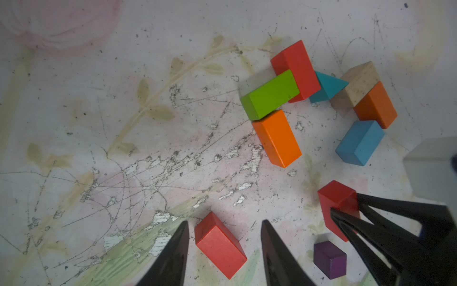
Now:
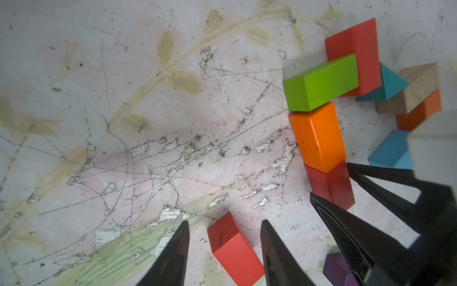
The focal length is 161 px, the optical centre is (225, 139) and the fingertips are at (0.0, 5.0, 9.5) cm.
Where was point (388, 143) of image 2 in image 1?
[350, 133]
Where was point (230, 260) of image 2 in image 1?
[216, 254]
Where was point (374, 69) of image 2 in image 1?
[310, 77]
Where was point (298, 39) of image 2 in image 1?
[247, 64]
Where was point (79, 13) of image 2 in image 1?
[81, 80]
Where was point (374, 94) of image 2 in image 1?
[317, 96]
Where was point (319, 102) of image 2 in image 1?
[266, 111]
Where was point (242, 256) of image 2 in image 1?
[227, 250]
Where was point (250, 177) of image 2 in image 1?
[225, 180]
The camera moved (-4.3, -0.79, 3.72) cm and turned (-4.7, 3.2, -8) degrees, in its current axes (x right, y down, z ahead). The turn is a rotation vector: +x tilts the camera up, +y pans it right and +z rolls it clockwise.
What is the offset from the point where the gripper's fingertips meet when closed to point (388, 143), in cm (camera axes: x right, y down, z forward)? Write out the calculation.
In image 1: (350, 133)
Lens distortion: small
Corrected for the turn = (350, 133) rotated by (4.7, -3.2, 8) degrees = (337, 136)
Shift in x = 337 - 388 = -51 px
Pixels from centre = 337 - 225 = 112 px
Depth = (focal length × move right - pixels from centre × move ahead) / shift = (161 × (-4.3) - 112 × 3.72) / (-51) = (-692.3 - 416.64) / (-51) = -1108.94 / (-51) = 21.7 cm
Right of the camera ≈ 22.1 cm
Down from the camera ≈ 0.4 cm
From the fingertips = (right, down, depth) - fingertips = (22.1, 0.4, 21.7) - (0.0, 5.0, 9.5) = (22.1, -4.6, 12.2) cm
Is that point where the fingertips would close? no
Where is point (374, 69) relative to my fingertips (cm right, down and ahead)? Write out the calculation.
In image 1: (310, 77)
Lens distortion: small
Corrected for the turn = (310, 77) rotated by (4.7, -3.2, 8) degrees = (310, 76)
Shift in x = 310 - 374 = -64 px
Pixels from centre = 310 - 225 = 85 px
Depth = (focal length × move right - pixels from centre × move ahead) / shift = (161 × (-4.3) - 85 × 3.72) / (-64) = (-692.3 - 316.2) / (-64) = -1008.5 / (-64) = 15.8 cm
Right of the camera ≈ 14.7 cm
Down from the camera ≈ -6.5 cm
From the fingertips = (right, down, depth) - fingertips = (14.7, -6.5, 15.8) - (0.0, 5.0, 9.5) = (14.7, -11.5, 6.3) cm
Is that point where the fingertips would close? no
